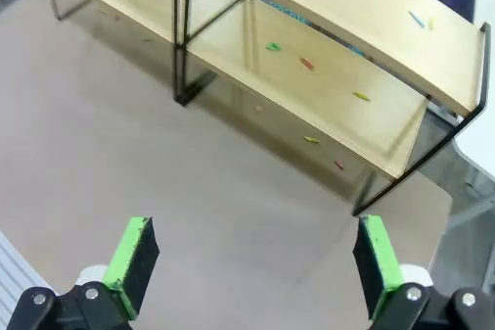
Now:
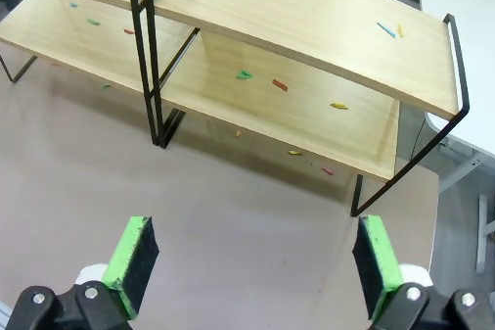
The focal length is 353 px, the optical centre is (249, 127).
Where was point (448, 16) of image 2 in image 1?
[485, 25]
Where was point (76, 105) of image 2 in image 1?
[113, 51]
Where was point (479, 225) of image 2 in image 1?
[486, 274]
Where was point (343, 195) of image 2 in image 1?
[350, 192]
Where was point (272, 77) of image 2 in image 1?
[301, 55]
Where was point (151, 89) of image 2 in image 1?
[181, 42]
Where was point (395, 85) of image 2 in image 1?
[413, 68]
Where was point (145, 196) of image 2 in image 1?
[155, 146]
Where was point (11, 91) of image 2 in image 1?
[55, 27]
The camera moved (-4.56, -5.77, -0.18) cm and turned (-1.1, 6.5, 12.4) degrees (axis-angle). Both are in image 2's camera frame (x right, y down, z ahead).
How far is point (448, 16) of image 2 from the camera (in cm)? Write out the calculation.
Same point in image 1: (485, 25)
Lens distortion: too large to triangulate
Depth ≈ 46.7 cm
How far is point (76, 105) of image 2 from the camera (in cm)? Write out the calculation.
Same point in image 1: (113, 51)
Lens distortion: too large to triangulate
Depth ≈ 69.1 cm
